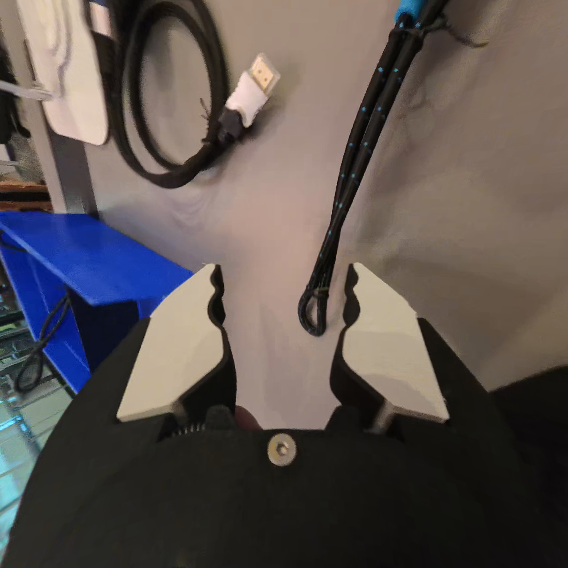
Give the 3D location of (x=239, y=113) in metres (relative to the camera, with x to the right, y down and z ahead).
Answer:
(-0.029, -0.111, 0.155)

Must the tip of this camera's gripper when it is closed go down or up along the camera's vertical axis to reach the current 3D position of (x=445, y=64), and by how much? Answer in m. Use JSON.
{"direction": "up", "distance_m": 0.090}

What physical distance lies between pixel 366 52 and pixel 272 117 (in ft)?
0.208

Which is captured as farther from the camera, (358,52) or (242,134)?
(242,134)

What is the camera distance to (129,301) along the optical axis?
13.36 inches

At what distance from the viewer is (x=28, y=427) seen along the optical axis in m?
3.704

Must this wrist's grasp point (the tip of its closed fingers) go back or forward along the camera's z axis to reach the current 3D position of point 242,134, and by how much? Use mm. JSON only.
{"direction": "forward", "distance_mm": 27}

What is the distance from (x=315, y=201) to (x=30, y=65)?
0.465 metres

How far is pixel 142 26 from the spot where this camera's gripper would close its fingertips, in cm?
23.1

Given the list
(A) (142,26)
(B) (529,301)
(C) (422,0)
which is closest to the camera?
(C) (422,0)

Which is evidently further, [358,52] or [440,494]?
[358,52]

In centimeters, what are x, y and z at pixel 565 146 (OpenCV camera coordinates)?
(11.6, -5.6, 9.8)

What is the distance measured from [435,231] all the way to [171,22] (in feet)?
0.801

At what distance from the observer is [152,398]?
0.203 feet

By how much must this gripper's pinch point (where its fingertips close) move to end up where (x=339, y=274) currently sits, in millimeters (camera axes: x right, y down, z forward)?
(40, 4, 28)

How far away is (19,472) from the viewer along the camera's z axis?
3.665 metres

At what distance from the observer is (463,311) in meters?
0.136

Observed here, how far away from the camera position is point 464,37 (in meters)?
0.103

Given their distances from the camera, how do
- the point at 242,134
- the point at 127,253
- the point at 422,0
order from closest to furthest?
the point at 422,0, the point at 242,134, the point at 127,253

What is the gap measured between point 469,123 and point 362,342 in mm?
117

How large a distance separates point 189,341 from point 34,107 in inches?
20.61

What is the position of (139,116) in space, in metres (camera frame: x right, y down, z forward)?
(-0.138, -0.160, 0.228)

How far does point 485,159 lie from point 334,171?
75 millimetres

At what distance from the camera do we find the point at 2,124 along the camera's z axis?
1.085 metres

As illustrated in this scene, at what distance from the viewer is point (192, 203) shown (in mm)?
232

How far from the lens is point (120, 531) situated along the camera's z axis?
39 millimetres

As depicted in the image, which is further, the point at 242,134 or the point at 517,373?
the point at 242,134
